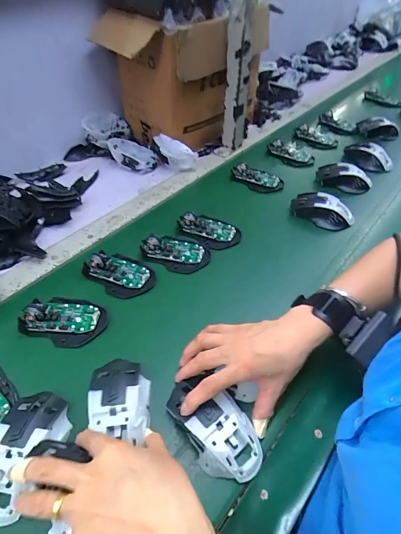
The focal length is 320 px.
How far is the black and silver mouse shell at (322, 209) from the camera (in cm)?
60.9
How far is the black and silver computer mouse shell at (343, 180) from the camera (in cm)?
69.2
